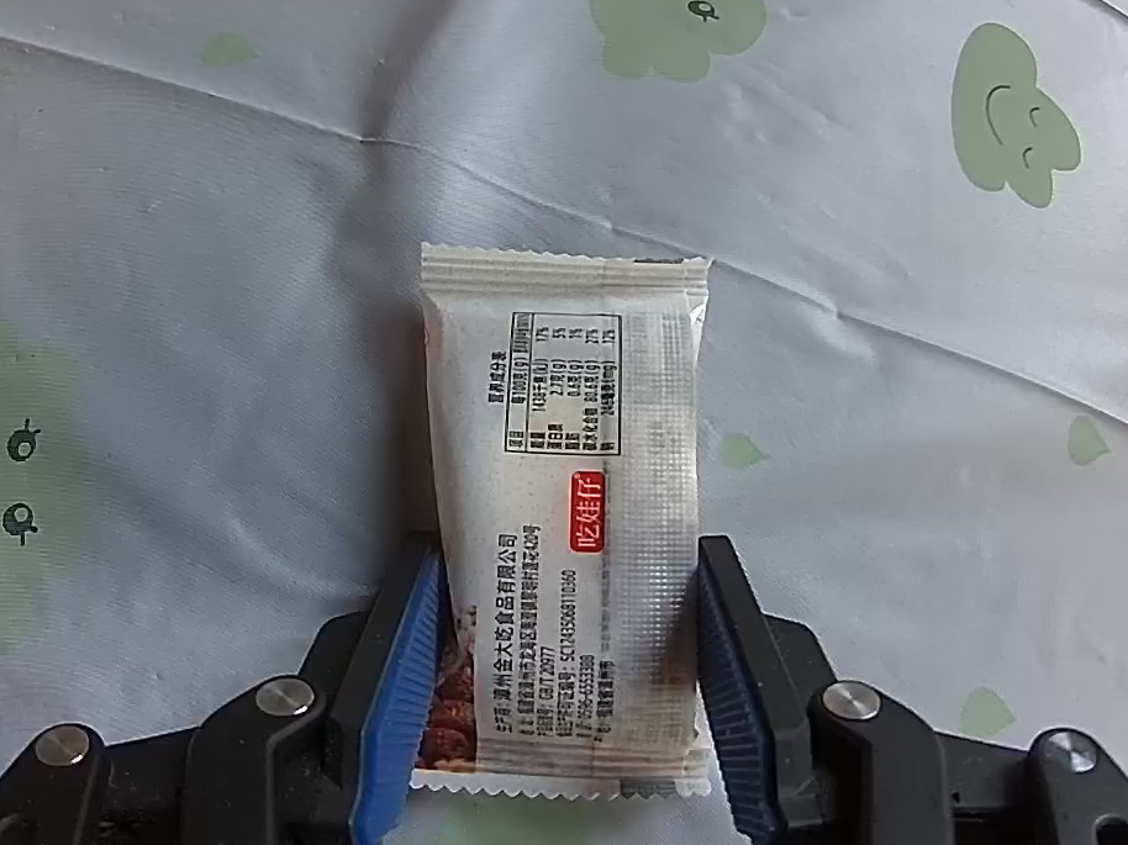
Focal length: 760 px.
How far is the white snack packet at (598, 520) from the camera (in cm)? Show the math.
True size ~ 3.9 cm
Edge pixels: (440, 519), (697, 522)
Size in the image = sqrt((697 - 440)**2 + (522 - 519)**2) = 257 px
Depth = focal length * true size / size in the image = 760 * 3.9 / 257 = 11.5 cm
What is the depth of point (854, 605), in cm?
12.4
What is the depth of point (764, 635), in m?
0.090
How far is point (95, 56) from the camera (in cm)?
14.7
